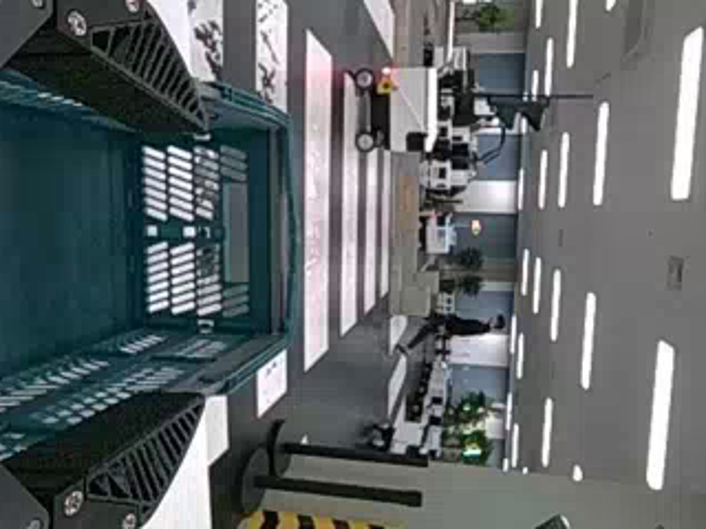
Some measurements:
Question: Depth reading at the basket at <283, 221>?
Answer: 0.5m.

Question: How far do you reckon the basket at <283, 221> is from the point at <554, 104>?
Answer: 10.0m.

Question: So which is further, the point at <270, 232> or the point at <418, 364>?
Answer: The point at <418, 364>.

Question: Is the point at <378, 29> less than 2.2m from the camera? (yes/no)
Answer: No.

Question: The point at <254, 463> and the point at <643, 316>: how much farther off is the second one?
Answer: 1.7m.

Question: Quick one: depth of the point at <554, 104>?
Answer: 9.1m.

